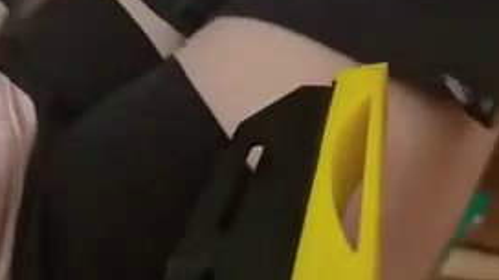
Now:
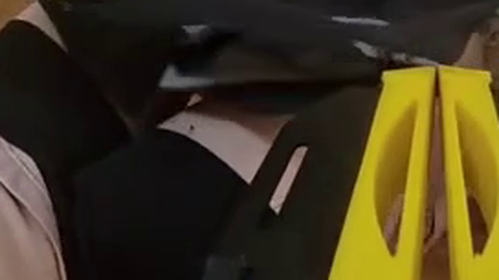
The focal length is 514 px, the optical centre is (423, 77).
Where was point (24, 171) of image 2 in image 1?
[11, 117]
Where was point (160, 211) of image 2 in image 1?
[124, 148]
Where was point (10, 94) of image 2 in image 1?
[46, 42]
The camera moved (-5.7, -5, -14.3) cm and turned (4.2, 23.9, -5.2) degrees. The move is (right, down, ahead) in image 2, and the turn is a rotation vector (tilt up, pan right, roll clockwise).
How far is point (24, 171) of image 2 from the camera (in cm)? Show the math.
Same point in image 1: (11, 117)
Lens distortion: too large to triangulate
Depth: about 26.3 cm
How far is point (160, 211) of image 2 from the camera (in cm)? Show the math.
Same point in image 1: (124, 148)
Lens distortion: too large to triangulate
Depth: about 27.8 cm
